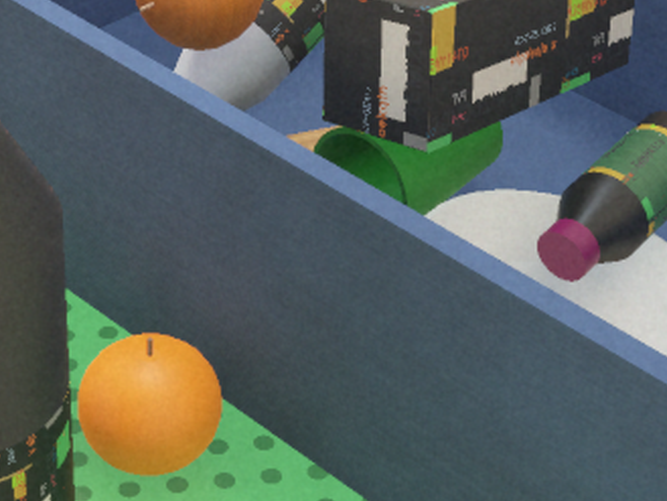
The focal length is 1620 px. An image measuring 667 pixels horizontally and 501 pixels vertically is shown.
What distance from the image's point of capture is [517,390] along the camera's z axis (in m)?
0.692

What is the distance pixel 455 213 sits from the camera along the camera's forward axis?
85.2 centimetres

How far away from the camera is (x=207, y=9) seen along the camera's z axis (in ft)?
2.937

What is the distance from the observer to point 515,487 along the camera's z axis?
721 millimetres

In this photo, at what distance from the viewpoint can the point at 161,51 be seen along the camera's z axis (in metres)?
1.116

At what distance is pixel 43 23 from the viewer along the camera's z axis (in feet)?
2.681

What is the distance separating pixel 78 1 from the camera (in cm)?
110.6

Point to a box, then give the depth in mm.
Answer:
[475, 31], 792 mm
